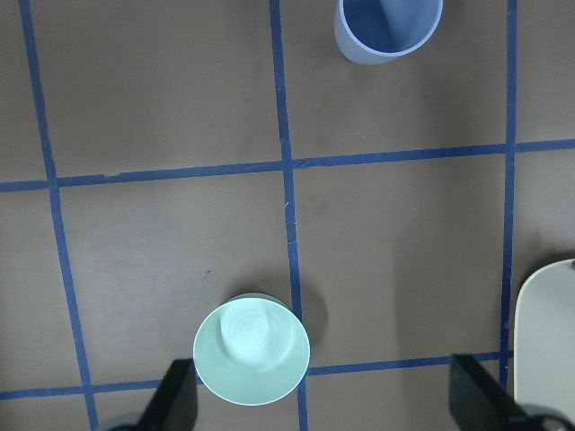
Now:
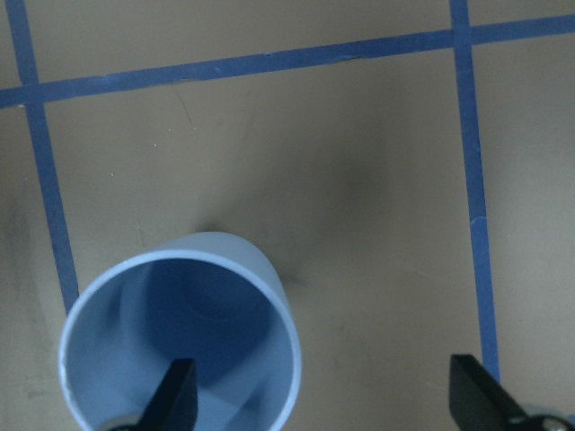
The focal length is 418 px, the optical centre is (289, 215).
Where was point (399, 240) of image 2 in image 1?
[466, 20]
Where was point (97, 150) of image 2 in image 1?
out of view
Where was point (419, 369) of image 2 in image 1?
[470, 101]
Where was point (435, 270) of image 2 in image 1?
[485, 40]
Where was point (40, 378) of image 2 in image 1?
[253, 89]
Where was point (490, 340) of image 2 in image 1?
[512, 87]
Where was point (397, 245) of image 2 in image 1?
[465, 23]
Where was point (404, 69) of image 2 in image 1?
out of view
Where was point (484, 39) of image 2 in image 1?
out of view
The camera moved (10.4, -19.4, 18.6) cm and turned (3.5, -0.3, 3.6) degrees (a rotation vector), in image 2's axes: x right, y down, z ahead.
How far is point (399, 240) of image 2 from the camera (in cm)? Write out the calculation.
Match in image 1: (466, 20)
Lens distortion: small
Without the rotation = (466, 20) rotated by (-3.5, 0.3, -3.6) degrees = (452, 39)
Disparity in y = 39 - 240 = -201 px
Pixels from centre = 39 - 215 = -176 px
Depth = (focal length * move down - pixels from centre * move ahead) / disparity = (418 * (-19.4) - (-176) * 18.6) / (-201) = (-8109.2 - (-3273.6)) / (-201) = -4835.6 / (-201) = 24.1 cm
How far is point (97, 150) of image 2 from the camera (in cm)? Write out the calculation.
Match in image 1: out of view, so can't triangulate
Depth by eye ≈ 22.7 cm
